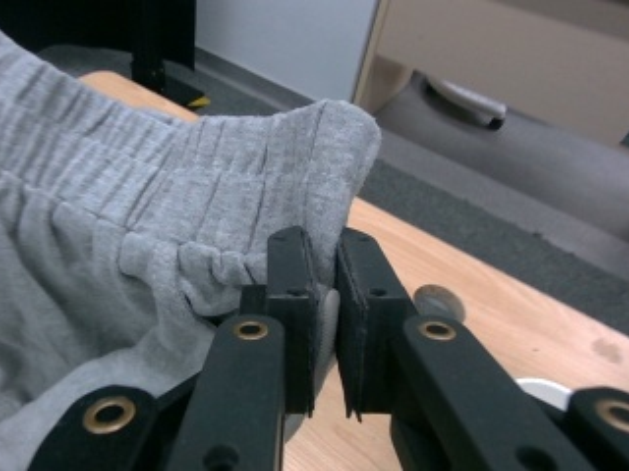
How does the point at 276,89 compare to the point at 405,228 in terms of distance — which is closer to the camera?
the point at 405,228

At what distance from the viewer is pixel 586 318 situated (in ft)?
1.429

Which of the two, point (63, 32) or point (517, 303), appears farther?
point (63, 32)

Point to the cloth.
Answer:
(162, 197)

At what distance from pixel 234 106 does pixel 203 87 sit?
0.628 ft

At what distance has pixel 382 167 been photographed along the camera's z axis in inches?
61.42

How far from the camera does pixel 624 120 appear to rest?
1.219 m

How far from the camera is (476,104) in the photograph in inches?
72.23

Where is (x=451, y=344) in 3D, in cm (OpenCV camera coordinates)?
(2.1, 1.7, 6.7)

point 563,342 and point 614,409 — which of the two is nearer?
point 614,409

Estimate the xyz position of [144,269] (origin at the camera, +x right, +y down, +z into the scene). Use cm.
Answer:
(-6.1, 1.2, 14.8)

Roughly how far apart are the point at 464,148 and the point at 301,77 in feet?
2.308

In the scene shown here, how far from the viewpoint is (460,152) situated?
1.720 m

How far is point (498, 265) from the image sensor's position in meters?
1.324

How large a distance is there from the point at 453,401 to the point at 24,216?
169mm

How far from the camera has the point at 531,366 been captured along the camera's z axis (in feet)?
1.261

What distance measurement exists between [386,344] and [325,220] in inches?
1.57

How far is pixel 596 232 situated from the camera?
4.982ft
